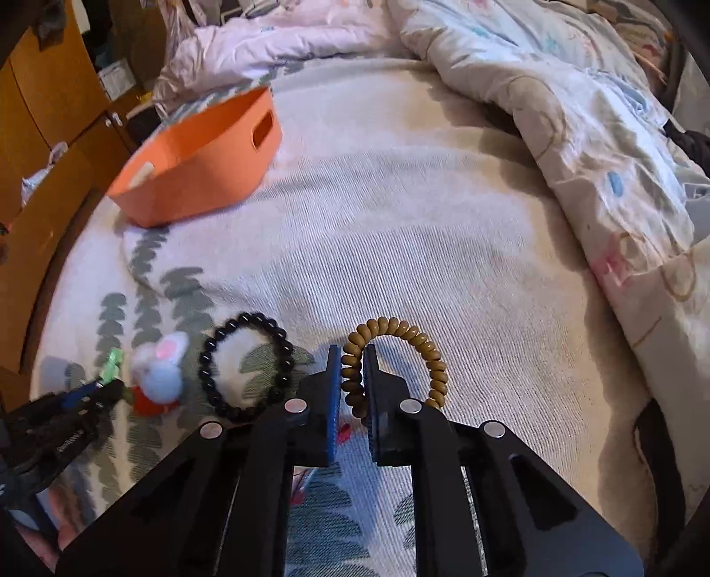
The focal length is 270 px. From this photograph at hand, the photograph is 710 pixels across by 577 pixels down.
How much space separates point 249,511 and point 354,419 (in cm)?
8.8

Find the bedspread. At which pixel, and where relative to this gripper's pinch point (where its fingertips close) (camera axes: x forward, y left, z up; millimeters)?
[422, 222], offset (46, -46, 78)

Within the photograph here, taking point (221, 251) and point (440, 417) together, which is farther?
point (221, 251)

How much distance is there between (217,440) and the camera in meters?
0.061

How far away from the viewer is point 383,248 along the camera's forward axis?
0.172 metres

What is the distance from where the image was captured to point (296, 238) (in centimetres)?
18.9

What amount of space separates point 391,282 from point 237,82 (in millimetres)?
638

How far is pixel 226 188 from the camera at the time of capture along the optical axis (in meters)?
0.208

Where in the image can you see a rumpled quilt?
(577, 111)

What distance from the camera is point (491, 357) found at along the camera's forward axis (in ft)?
0.446

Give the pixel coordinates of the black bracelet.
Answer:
(246, 366)

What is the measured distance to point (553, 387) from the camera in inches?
4.64

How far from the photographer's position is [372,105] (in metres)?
0.314

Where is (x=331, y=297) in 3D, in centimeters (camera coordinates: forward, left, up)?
(16.3, 1.2, -0.7)

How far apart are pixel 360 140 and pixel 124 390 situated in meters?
0.300

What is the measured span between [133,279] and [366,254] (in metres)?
0.233

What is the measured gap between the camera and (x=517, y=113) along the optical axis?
7.61 inches

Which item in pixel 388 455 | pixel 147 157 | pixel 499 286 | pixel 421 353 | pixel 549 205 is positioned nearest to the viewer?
pixel 388 455

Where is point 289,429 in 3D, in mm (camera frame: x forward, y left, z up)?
(71, 18, -42)

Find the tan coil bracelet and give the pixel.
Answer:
(400, 355)

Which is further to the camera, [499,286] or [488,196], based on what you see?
[488,196]
